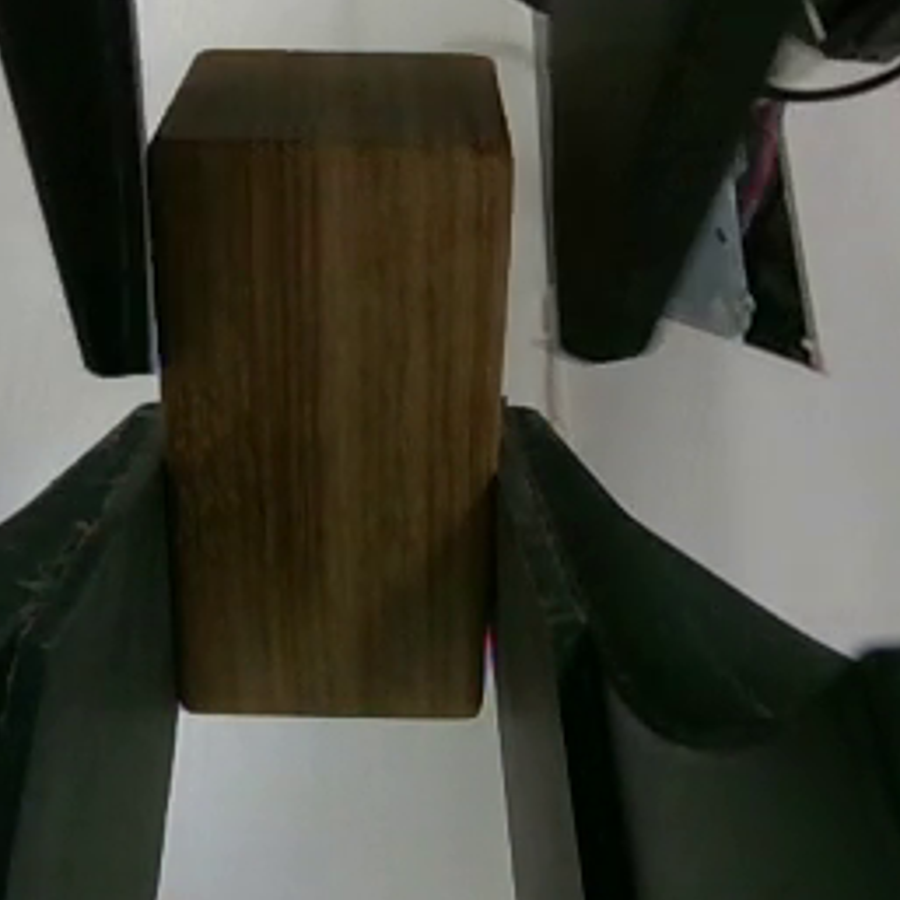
> the block, width
Use m.
0.029m
> From end to end, how long is the block? Use m.
0.064m
